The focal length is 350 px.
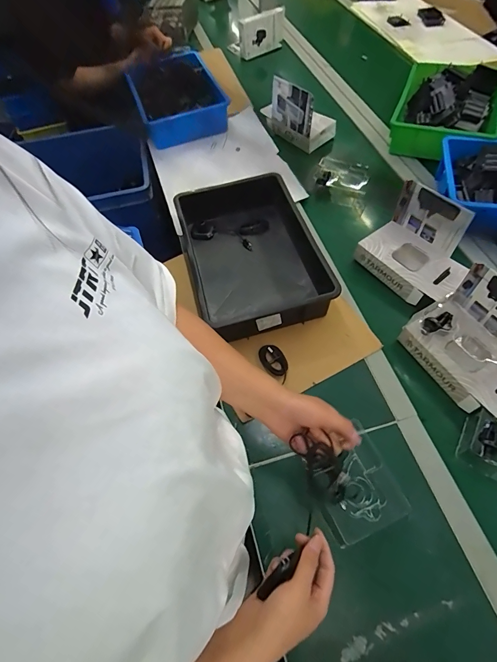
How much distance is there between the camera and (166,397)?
9.67 inches

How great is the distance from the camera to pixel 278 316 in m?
0.711

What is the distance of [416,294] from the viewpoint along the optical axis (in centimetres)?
74.7

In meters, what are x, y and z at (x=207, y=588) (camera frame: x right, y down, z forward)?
(-0.033, 0.204, 0.276)

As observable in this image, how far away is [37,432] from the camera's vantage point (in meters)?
0.186

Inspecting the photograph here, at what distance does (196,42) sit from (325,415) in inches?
71.17

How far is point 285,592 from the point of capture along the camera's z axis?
1.152 feet

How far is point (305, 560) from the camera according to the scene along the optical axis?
1.225ft

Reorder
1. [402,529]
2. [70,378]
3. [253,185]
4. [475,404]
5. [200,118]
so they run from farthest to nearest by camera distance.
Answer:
[200,118] > [253,185] > [475,404] > [402,529] > [70,378]

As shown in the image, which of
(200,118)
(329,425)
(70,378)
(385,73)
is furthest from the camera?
(385,73)

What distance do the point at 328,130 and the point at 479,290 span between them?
0.721 metres

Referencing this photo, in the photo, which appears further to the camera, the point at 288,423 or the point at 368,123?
the point at 368,123

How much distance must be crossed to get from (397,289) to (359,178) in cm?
36.2

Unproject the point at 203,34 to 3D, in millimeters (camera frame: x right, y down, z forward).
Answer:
(-207, -1355, 1590)

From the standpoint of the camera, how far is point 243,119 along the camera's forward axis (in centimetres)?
115.7

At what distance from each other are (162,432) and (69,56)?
163.1 centimetres

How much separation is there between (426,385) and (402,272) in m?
0.245

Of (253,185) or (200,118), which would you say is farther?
(200,118)

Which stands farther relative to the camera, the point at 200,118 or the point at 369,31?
the point at 369,31

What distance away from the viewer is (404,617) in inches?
19.29

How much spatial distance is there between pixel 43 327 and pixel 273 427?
1.064 feet

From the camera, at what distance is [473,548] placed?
0.532 metres

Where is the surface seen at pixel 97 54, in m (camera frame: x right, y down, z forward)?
(-0.586, -1.073, 1.353)
